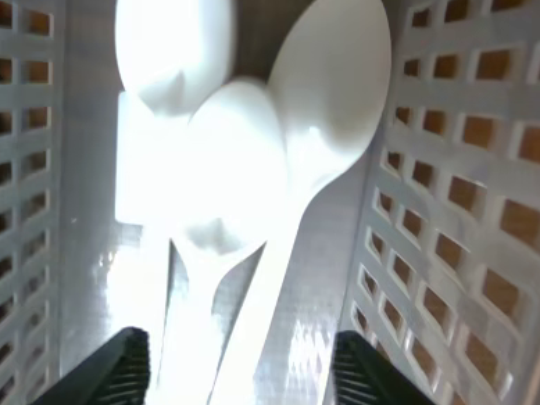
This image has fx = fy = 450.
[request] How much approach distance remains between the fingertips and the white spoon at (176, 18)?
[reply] Still 0.069 m.
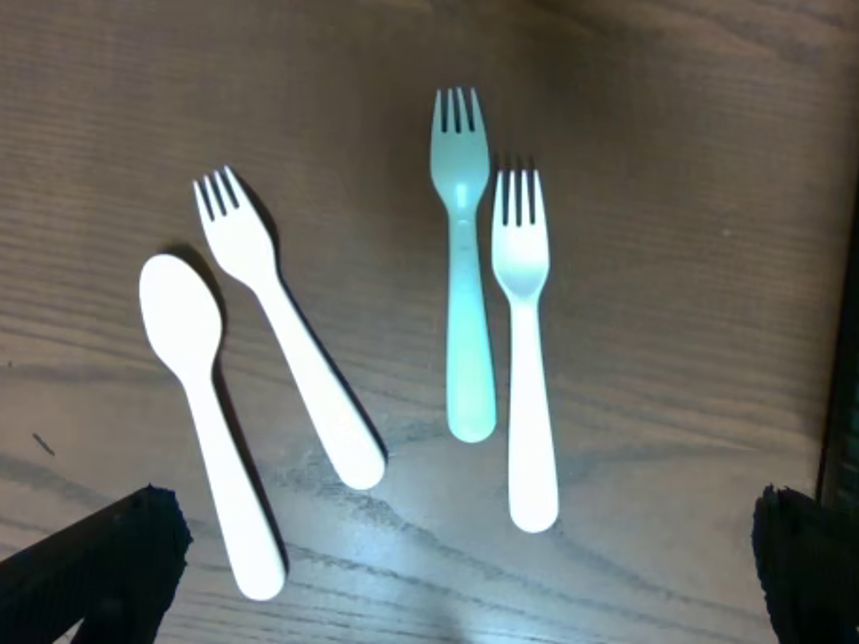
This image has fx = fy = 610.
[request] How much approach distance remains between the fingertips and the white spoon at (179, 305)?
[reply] Still 0.174 m.
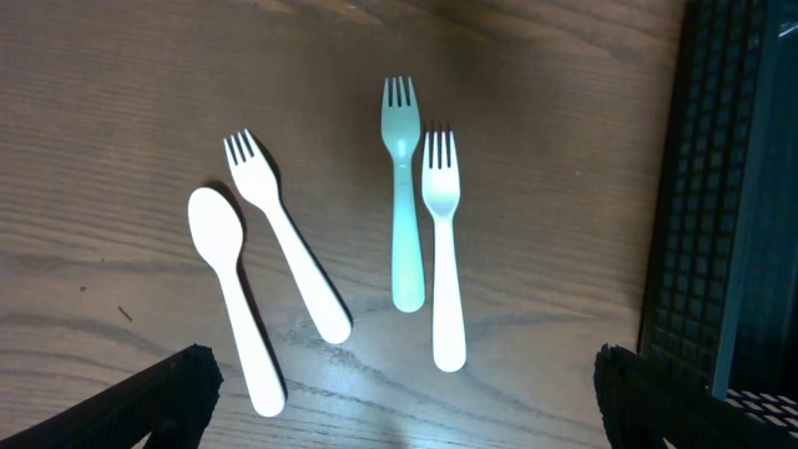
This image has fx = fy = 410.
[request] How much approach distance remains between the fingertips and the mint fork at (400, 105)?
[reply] Still 0.209 m.
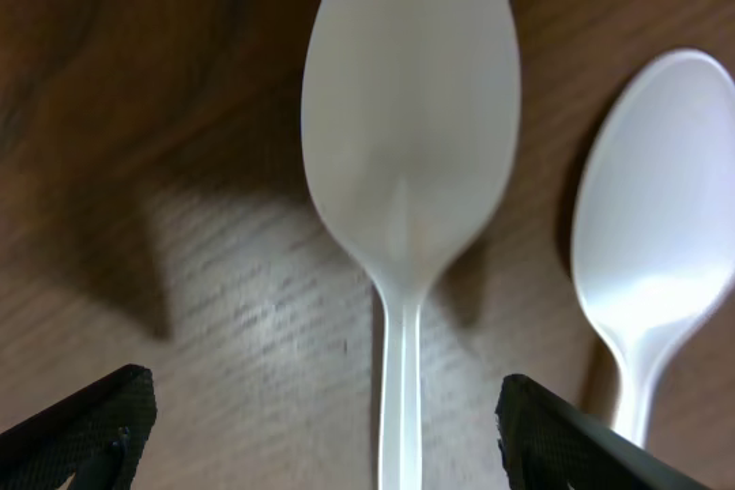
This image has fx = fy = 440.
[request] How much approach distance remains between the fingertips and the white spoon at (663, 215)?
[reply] Still 0.017 m.
